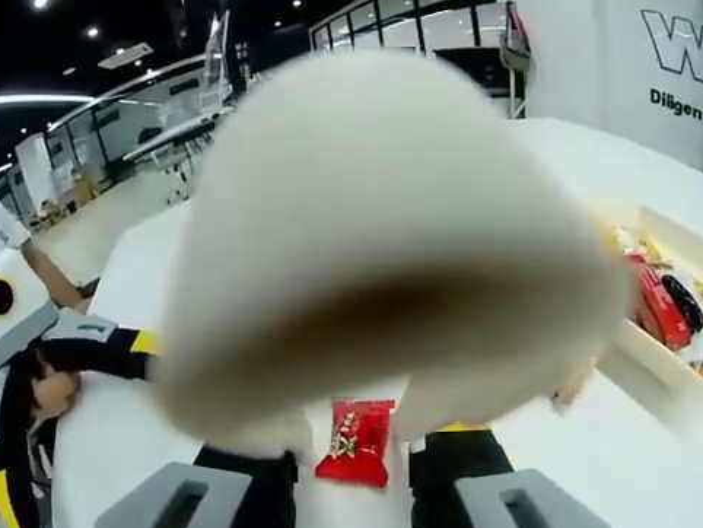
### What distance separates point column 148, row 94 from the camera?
3.947 m

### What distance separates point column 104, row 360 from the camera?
0.155 m

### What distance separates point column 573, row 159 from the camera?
0.436 m

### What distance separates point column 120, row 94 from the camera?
3.614 m

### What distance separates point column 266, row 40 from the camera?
2.002 m

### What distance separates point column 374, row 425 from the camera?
0.133 m

